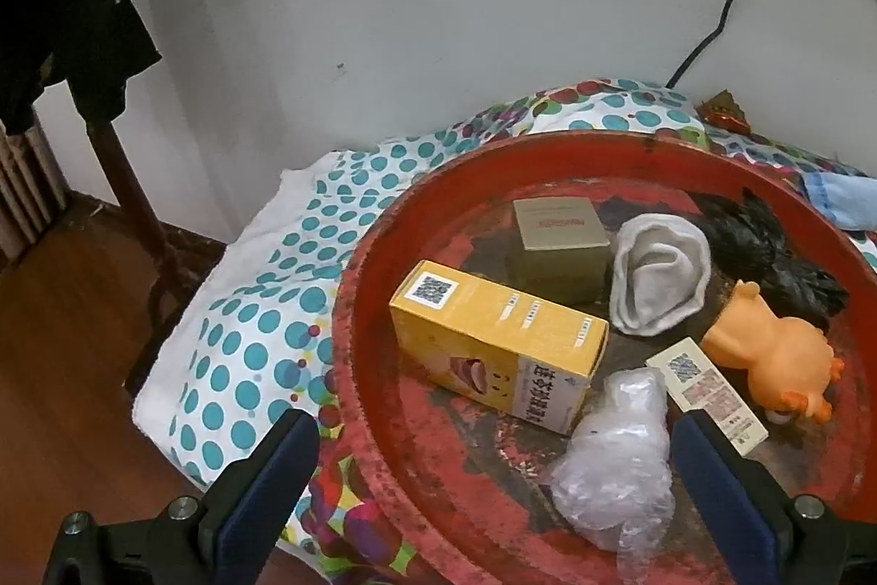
Which side edge of the image is the grey sock at <659, 275> close to, right or left?
Answer:
right
Turning the image 90 degrees counterclockwise, in which half would the orange toy land, bottom or top?
Answer:
top
